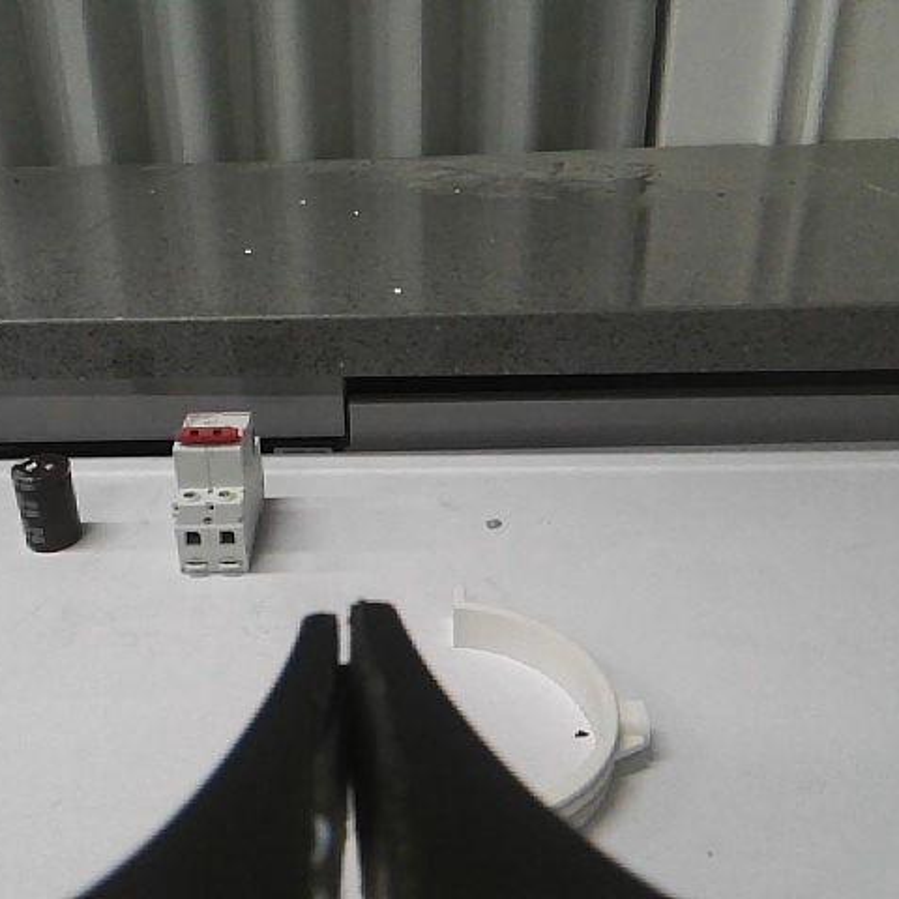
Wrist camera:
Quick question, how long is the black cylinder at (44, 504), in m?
About 0.053 m.
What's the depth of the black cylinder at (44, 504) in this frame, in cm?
About 49.2 cm.
